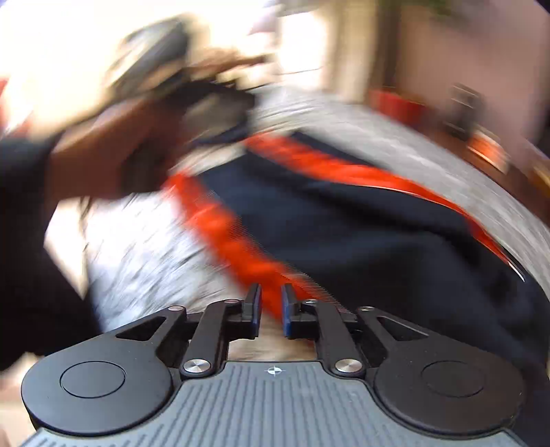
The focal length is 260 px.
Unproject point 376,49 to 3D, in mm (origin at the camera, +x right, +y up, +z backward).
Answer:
(525, 951, -1015)

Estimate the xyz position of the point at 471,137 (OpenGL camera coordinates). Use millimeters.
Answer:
(899, 434, -862)

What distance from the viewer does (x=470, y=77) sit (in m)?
0.750

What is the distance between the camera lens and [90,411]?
0.033m

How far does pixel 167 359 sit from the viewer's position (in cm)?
6.2

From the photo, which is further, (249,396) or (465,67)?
(465,67)

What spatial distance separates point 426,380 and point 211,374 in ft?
0.170

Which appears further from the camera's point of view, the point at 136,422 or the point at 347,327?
the point at 347,327

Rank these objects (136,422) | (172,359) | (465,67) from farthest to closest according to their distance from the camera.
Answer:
(465,67) → (172,359) → (136,422)

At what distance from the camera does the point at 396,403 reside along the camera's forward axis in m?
0.040

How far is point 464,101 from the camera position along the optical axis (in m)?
0.835

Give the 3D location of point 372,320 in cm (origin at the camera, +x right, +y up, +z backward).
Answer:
(3.2, -3.0, -7.8)

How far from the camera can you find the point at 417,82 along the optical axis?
0.972 m

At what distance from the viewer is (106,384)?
42 mm

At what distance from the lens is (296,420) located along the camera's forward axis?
40 mm

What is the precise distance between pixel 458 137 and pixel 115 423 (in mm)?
1286

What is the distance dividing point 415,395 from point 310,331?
5.1cm

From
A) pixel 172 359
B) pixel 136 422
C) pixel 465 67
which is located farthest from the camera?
pixel 465 67

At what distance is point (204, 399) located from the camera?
4.5 centimetres

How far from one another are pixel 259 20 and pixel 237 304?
155.9 centimetres

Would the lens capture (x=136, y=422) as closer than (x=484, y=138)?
Yes

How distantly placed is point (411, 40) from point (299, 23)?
0.610 m
